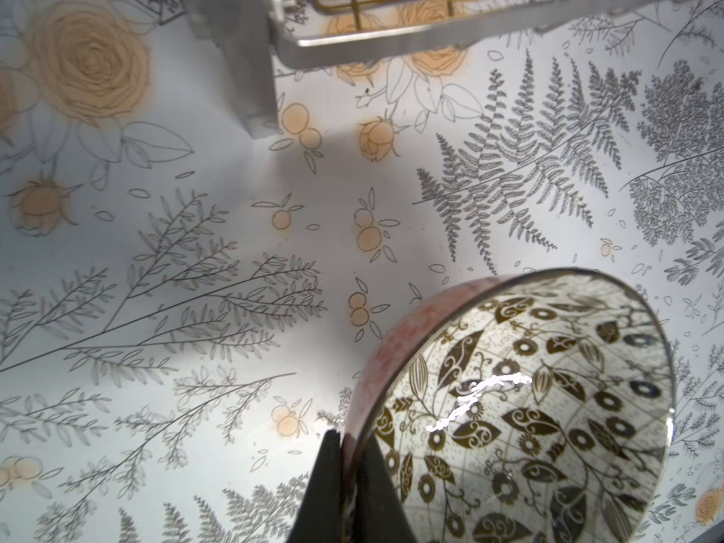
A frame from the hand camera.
<question>What is the direct line distance between the dark floral bowl at (517, 398) and the spot at pixel (429, 166), in cm? Number only.</question>
<answer>11.3</answer>
<question>What is the direct line distance between the spot at pixel (335, 477) and the spot at pixel (505, 335), in cm? Number only.</question>
<answer>9.7</answer>
<question>What is the direct line distance between the spot at pixel (81, 477) and the spot at pixel (543, 98), in cm? Number only.</question>
<answer>28.5</answer>
<question>What is the direct line distance between the spot at pixel (112, 278) and the spot at pixel (186, 399), in cm? Number only.</question>
<answer>5.8</answer>
<question>What's the camera's distance to the spot at pixel (112, 278), in cm? Number only.</question>
<answer>12.0</answer>
<question>Compute the depth of the dark floral bowl at (517, 398) in camera coordinates. Report lengths in cm. Number only.</question>
<answer>14.7</answer>
<question>How far back from the lens is the spot at pixel (429, 166), in cm? Number only.</question>
<answer>15.8</answer>
<question>What depth does the camera see the spot at pixel (543, 98) at, in cm? Number only.</question>
<answer>17.5</answer>
